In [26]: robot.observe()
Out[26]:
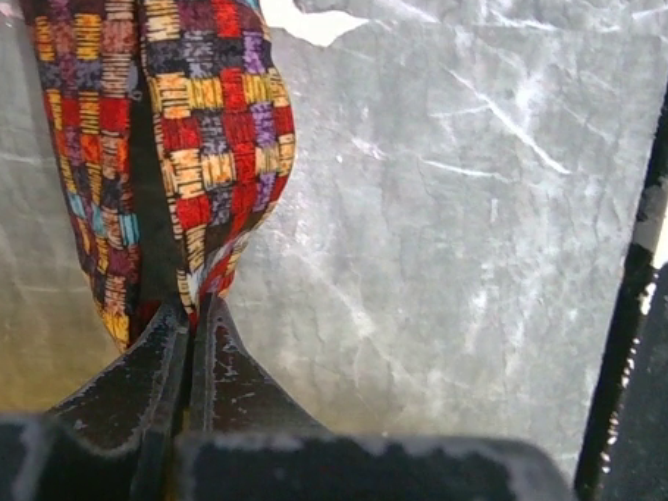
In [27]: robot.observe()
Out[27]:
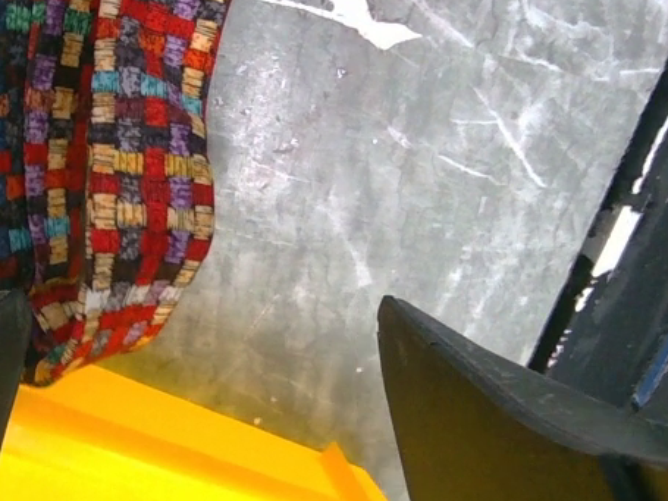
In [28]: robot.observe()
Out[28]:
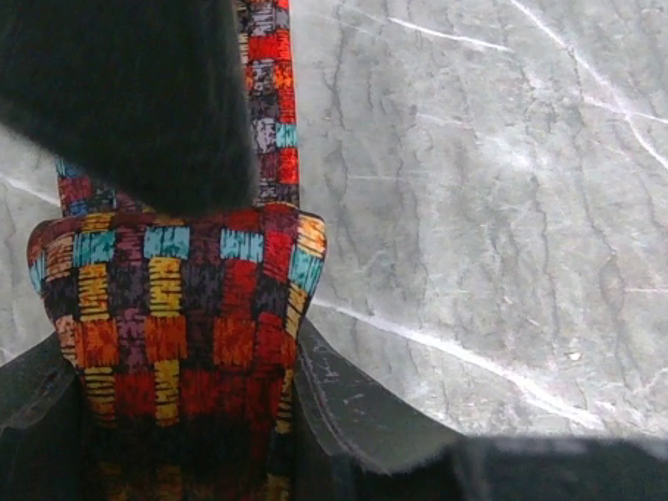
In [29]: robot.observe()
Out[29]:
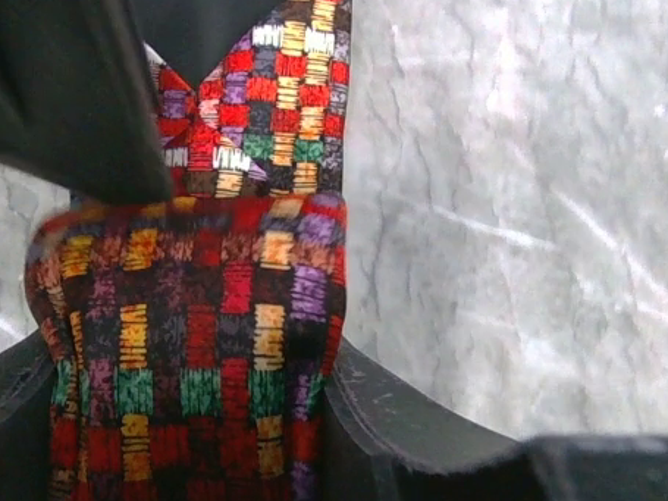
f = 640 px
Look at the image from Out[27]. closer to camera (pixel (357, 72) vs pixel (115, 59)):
Pixel (115, 59)
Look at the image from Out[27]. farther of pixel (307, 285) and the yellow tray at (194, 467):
Pixel (307, 285)
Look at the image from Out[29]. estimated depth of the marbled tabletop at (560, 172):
17.3 centimeters
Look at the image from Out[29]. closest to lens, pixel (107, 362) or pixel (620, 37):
Pixel (107, 362)
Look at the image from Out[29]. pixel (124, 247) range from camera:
10.6 centimeters
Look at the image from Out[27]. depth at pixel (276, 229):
21.4 centimeters
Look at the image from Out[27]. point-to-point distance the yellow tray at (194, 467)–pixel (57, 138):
9.7 centimeters
